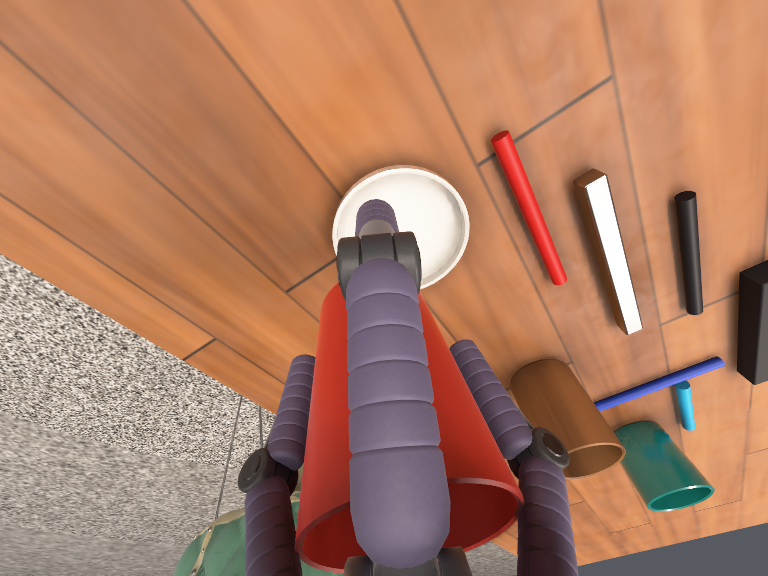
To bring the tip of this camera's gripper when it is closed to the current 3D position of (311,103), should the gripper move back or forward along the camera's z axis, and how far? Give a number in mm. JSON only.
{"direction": "forward", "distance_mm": 56}

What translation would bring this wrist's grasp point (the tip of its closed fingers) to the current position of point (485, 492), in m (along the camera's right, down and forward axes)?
(0.034, 0.054, -0.023)

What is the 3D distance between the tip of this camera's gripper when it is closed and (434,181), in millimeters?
127

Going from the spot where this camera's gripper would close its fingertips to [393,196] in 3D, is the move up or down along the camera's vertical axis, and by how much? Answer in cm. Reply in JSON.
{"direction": "up", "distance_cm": 8.1}

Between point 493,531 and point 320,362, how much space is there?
0.08 meters

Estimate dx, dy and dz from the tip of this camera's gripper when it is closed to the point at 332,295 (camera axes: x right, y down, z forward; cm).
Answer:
(-2.6, -1.3, 1.8)

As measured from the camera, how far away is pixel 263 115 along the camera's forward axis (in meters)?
0.19

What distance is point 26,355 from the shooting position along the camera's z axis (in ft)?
4.53

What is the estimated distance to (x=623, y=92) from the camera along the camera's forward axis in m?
0.20

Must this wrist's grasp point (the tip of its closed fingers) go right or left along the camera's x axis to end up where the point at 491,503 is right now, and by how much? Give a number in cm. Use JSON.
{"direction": "right", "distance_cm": 3.5}

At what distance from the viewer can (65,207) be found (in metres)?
0.21

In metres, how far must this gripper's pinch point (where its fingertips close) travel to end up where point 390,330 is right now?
0.08

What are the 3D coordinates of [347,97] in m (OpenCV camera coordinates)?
(-0.022, -0.114, 0.187)

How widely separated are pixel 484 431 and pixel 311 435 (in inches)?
2.08

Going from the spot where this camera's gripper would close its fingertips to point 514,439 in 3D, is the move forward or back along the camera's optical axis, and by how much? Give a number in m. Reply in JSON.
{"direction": "back", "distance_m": 0.026}

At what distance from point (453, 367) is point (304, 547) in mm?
69

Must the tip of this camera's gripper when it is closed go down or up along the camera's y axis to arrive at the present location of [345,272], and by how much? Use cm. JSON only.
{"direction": "up", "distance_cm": 2.0}

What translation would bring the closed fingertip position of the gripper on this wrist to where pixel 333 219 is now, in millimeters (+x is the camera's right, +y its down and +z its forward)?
(-39, -67, 100)

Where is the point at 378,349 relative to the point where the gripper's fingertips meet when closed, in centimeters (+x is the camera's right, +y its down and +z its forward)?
(-0.2, -0.7, -8.3)

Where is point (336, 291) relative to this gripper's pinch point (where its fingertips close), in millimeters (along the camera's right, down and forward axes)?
(-24, -15, 17)
